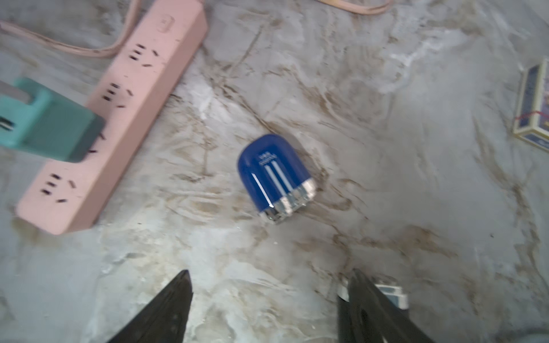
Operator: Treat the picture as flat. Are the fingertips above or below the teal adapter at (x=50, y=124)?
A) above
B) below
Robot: B
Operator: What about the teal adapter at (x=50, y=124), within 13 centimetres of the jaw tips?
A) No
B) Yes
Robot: A
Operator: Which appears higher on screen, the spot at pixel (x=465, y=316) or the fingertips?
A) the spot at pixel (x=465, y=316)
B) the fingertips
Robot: B
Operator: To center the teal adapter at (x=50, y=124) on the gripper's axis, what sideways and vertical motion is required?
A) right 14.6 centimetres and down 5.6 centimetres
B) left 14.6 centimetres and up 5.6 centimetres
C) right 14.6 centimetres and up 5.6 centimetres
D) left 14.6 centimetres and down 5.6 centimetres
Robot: B
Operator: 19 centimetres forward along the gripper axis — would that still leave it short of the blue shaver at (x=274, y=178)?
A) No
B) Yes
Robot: A
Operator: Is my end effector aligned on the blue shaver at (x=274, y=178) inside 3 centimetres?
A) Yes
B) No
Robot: A
